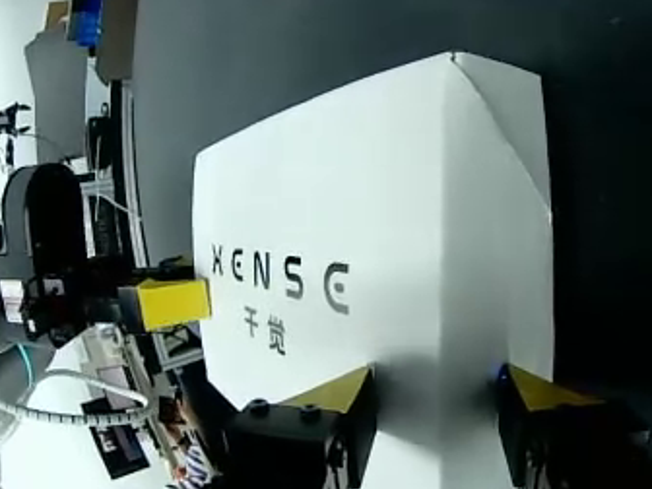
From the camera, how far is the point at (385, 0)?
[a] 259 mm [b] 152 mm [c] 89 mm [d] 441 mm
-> b
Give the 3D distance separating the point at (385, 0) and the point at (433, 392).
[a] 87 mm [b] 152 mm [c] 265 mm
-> b
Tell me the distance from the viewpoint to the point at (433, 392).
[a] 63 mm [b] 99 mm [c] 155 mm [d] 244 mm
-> b
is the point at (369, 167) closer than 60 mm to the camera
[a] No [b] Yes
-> a
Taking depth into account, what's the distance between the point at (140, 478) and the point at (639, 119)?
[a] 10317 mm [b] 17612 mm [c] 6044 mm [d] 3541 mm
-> d
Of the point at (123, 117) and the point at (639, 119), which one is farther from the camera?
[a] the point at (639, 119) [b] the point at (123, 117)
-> b
